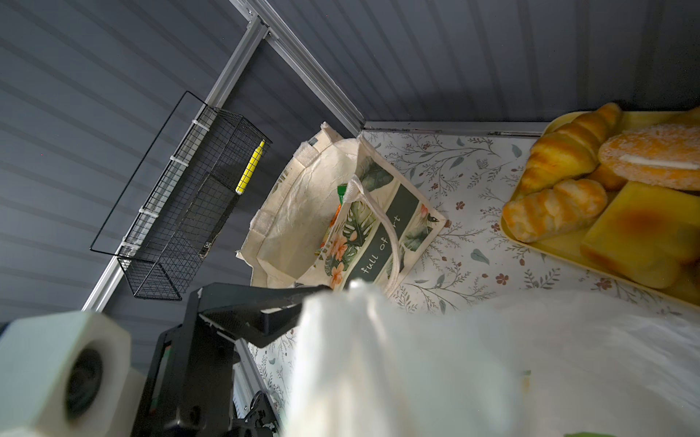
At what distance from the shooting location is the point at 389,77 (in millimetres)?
566

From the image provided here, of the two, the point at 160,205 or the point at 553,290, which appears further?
the point at 160,205

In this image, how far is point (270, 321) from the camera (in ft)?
0.60

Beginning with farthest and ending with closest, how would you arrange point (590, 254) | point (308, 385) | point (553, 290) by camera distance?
1. point (553, 290)
2. point (590, 254)
3. point (308, 385)

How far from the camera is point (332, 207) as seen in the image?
1.727 ft

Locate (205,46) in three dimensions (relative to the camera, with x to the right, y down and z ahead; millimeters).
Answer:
(-288, -342, 539)

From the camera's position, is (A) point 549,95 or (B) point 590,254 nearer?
(B) point 590,254

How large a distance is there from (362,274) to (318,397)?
13.63 inches

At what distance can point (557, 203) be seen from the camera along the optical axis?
1.075 feet

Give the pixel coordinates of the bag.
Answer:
(417,359)

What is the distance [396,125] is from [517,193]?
1.236 ft

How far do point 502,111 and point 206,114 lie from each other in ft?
2.04

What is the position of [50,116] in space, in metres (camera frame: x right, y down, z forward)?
(-0.507, -0.160, 0.433)

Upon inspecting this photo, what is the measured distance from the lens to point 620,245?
0.27m

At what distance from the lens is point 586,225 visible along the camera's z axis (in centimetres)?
32.0

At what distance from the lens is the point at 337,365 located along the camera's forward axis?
0.254ft

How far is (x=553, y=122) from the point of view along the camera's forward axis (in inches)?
15.77

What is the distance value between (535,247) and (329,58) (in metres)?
0.58
